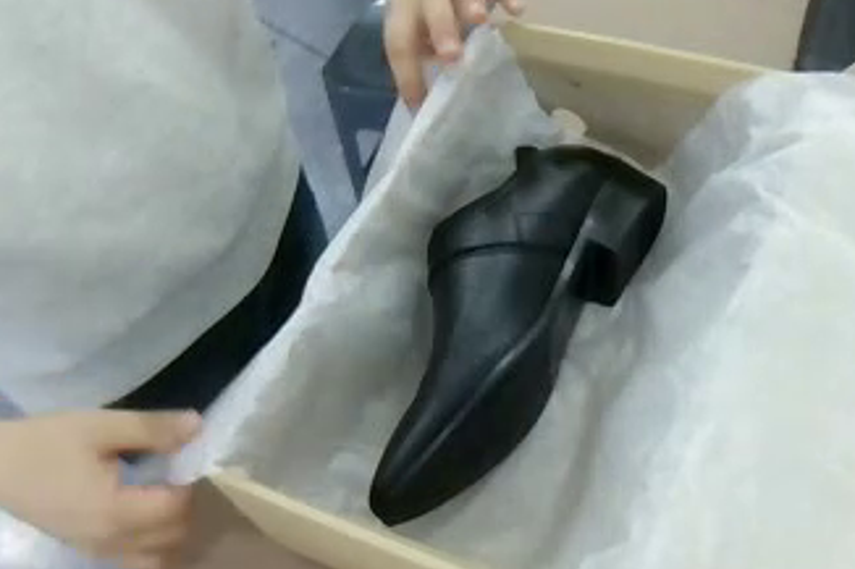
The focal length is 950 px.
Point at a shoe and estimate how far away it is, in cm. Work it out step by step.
Pixel: (554, 242)
Endpoints: (431, 291), (557, 376)
Size in the image = √((557 - 431)² + (376 - 291)²) = 152 px
True size ≈ 8.0 cm
Distance = focal length × true size / size in the image = 950 × 8.0 / 152 = 50.0 cm
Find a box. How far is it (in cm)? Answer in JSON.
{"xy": [641, 95], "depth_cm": 57.1}
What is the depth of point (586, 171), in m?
0.52
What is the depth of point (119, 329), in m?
0.67
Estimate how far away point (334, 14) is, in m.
2.22
